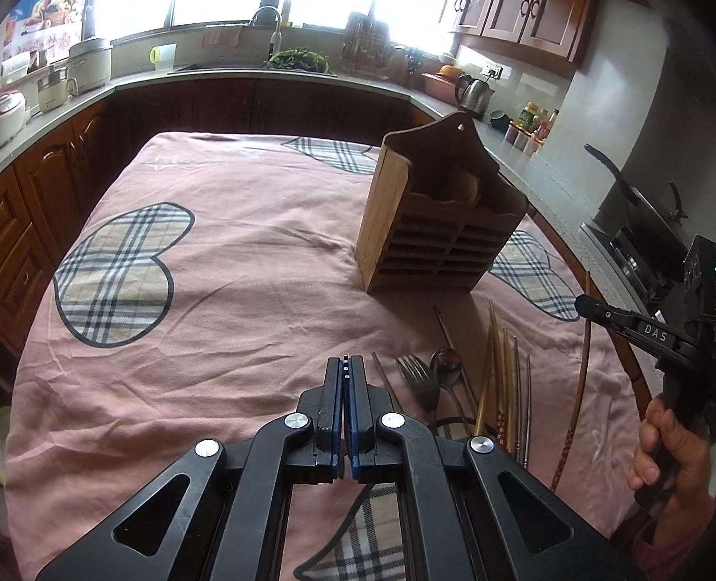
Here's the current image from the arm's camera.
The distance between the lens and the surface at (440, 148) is 243 mm.
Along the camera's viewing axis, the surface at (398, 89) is 1191 mm out.
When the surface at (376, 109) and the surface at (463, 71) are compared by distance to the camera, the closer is the surface at (376, 109).
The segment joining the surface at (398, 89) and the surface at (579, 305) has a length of 1418 mm.
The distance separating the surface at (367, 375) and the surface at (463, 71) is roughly 2111 mm.
